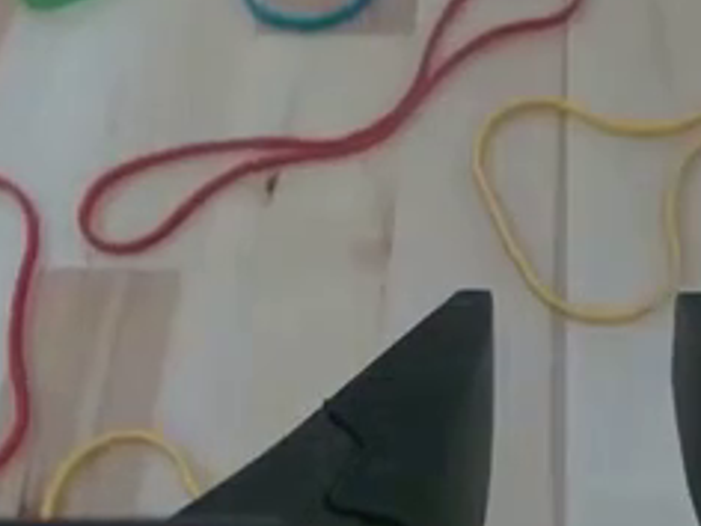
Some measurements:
So which is further, the spot at x=467, y=319 or the spot at x=274, y=25? Answer in JSON.
=> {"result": "spot at x=274, y=25"}
distance from camera to the spot at x=470, y=46 in mm? Answer in JSON.
=> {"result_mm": 268}
Now find how far the spot at x=203, y=4 is from the spot at x=132, y=503. In mm, please. Answer in JSON.
=> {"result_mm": 142}
What distance is there between the spot at x=470, y=46 and the spot at x=274, y=25 in mm? Answer in JSON.
=> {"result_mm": 58}
Does the spot at x=203, y=4 fall at a range of less than 200 millimetres from the camera? Answer in JSON.
=> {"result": false}
